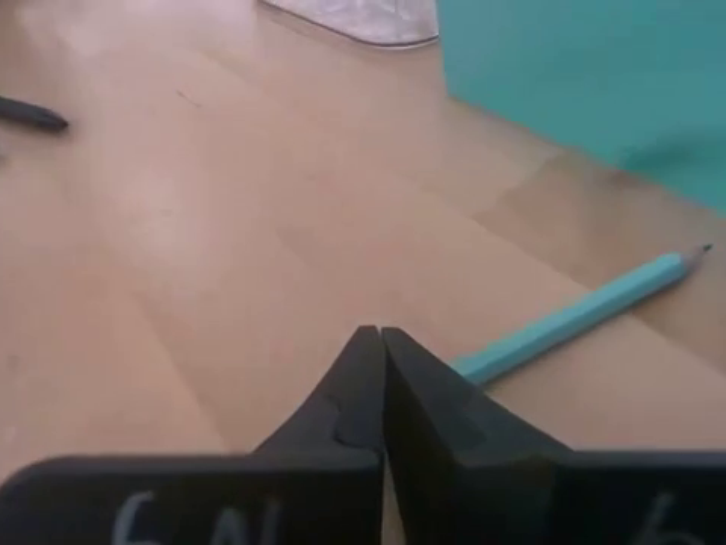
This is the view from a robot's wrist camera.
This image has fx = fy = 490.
What is the depth value of the point at (386, 344) (m)?
=> approximately 0.090 m
hey which is further back, the point at (162, 400) or the point at (260, 218)
=> the point at (260, 218)
Is the point at (654, 483) nearer to the point the photo was taken from than the point at (348, 432)? (yes/no)
=> yes
Which one is deeper in the image, the point at (331, 168) or the point at (171, 288)?
=> the point at (331, 168)
Please compute the straight-line distance between the point at (654, 483) and the point at (260, 218). Report lengths in m.
=> approximately 0.143 m
How far is the point at (331, 168) to the point at (162, 400) (m)?
=> approximately 0.100 m
